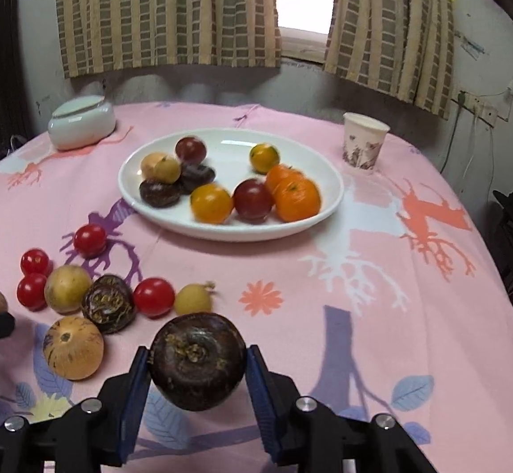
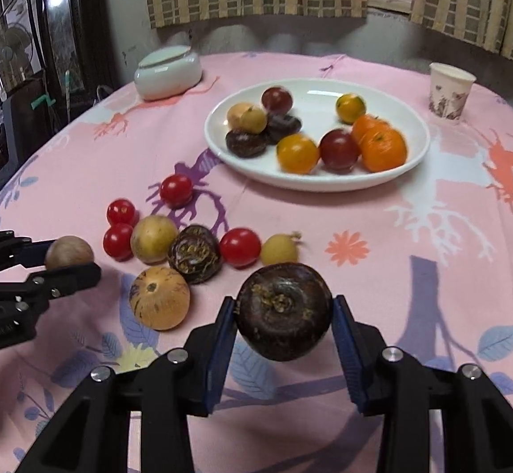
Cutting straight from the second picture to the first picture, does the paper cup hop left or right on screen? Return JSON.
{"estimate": "left"}
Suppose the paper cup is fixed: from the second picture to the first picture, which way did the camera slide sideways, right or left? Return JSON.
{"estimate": "right"}
